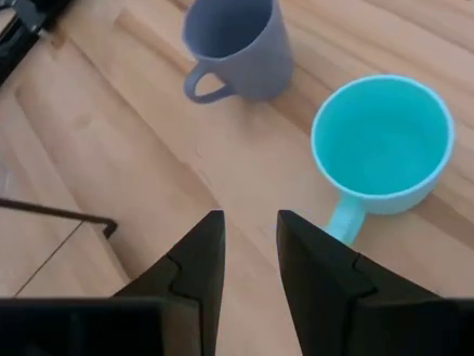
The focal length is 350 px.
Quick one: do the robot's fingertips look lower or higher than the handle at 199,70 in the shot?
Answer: lower
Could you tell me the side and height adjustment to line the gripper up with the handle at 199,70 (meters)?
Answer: left: 0.033, up: 0.022
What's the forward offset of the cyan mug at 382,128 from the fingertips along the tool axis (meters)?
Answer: 0.191
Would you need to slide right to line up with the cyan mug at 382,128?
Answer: yes
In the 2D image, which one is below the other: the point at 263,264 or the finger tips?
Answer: the point at 263,264
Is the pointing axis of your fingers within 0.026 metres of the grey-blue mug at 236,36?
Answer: no
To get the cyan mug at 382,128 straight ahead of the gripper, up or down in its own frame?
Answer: down
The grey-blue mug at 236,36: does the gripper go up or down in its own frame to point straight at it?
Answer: up
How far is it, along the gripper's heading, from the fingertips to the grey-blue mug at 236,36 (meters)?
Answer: 0.305
